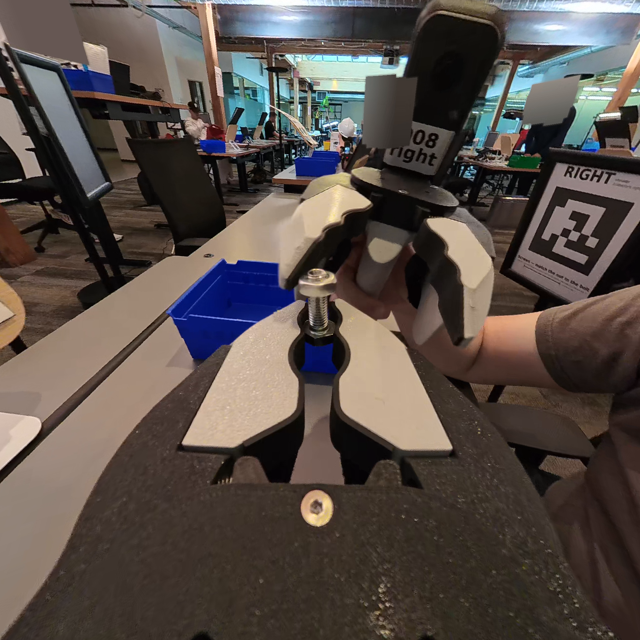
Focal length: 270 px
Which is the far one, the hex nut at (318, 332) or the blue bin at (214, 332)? blue bin
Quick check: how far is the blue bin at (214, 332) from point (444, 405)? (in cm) 38.6
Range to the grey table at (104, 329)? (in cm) 51.6
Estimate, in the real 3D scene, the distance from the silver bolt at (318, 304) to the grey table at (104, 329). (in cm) 58.5
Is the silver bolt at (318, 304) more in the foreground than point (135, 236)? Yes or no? yes
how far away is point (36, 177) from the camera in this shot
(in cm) 257.5
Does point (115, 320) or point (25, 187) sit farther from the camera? point (25, 187)
